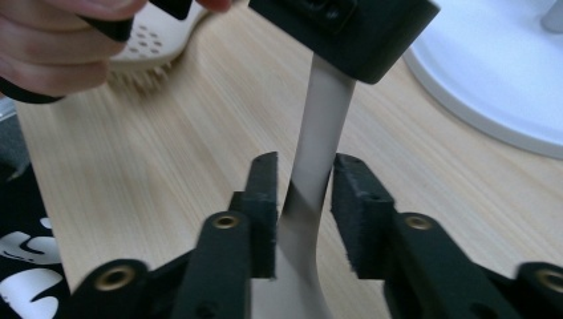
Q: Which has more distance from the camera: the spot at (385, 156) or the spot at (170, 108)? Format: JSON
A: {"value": "spot at (170, 108)"}
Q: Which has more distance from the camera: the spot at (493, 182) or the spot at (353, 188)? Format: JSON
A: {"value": "spot at (493, 182)"}
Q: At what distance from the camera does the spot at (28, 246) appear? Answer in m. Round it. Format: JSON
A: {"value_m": 0.19}
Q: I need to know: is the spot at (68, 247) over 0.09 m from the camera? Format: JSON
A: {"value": true}
